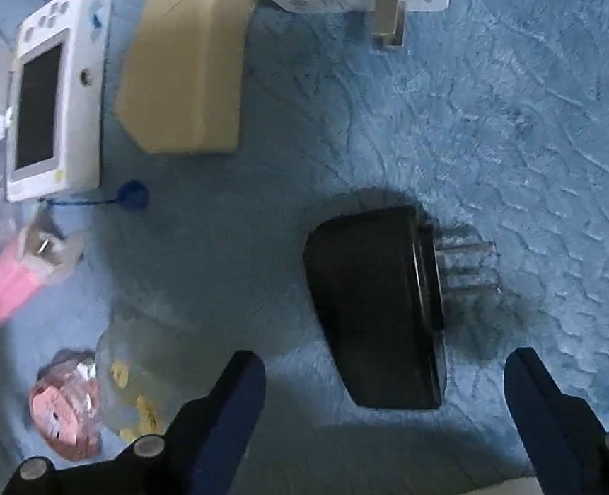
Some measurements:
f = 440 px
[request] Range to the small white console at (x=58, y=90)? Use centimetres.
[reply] 14.4 centimetres
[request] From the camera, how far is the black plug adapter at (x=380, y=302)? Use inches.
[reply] 4.4 inches
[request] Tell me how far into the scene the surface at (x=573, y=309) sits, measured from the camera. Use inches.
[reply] 4.5 inches
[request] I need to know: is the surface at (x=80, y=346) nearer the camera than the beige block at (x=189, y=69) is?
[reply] no
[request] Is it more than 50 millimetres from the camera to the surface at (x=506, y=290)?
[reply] yes
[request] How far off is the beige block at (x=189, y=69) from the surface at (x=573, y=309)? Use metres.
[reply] 0.139 metres
